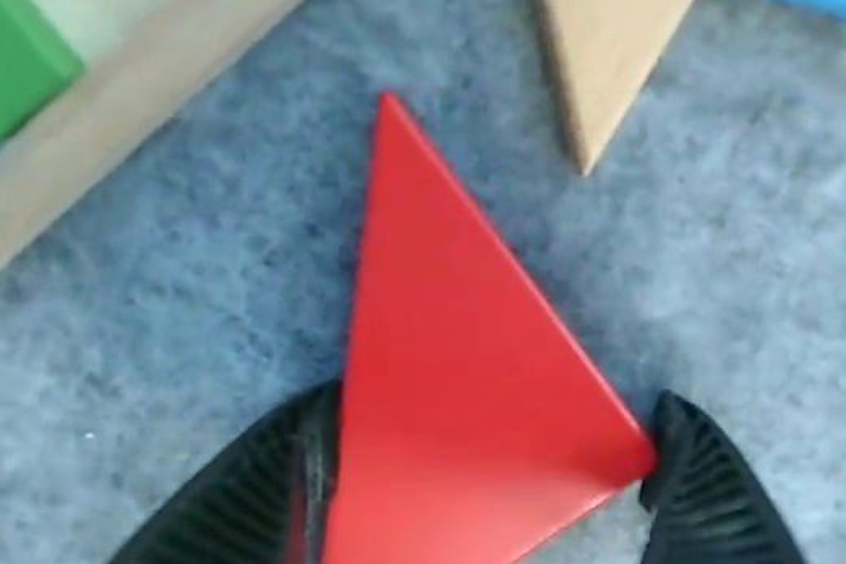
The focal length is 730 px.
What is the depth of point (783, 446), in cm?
12.2
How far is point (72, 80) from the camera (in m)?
0.095
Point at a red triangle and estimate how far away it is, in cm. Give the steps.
Position in the image: (487, 435)
Endpoints: (345, 377), (627, 410)
Apparent size = √((627 − 345)² + (410 − 377)²) = 284 px
True size ≈ 4.1 cm
Depth = focal length × true size / apparent size = 730 × 4.1 / 284 = 10.5 cm
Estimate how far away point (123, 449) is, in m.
0.117
